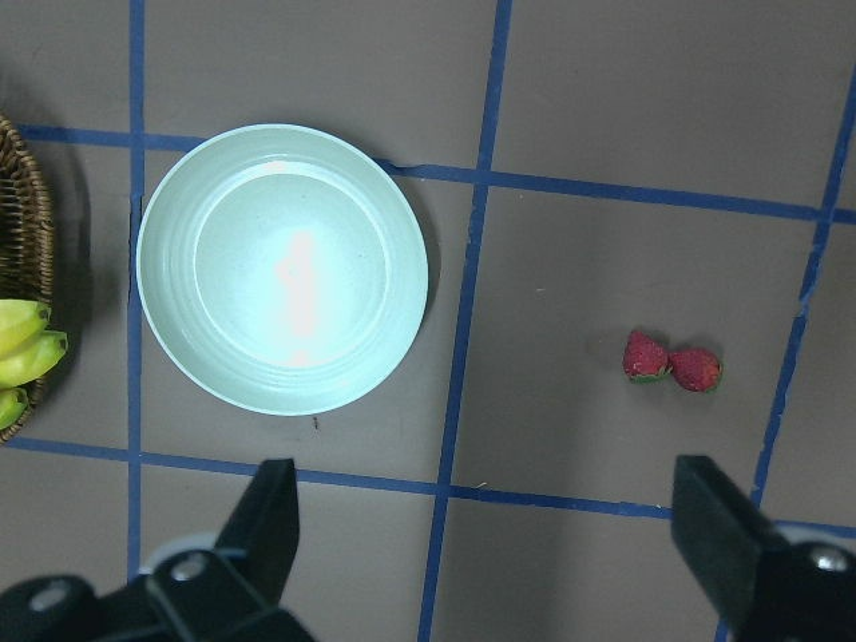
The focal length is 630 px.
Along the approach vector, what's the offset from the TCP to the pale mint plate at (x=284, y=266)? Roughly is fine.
For the fingertips to be even with the pale mint plate, the arm must advance 288 mm.
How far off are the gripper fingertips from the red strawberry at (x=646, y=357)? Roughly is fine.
The distance from the fingertips to the red strawberry at (x=646, y=357) is 302 mm.
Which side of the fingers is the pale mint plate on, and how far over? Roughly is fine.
For the fingers to line up with the pale mint plate, the hand should shift 127 mm to the left.
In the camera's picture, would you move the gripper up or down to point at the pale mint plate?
In this camera frame, the fingers aim at the pale mint plate once they move up.
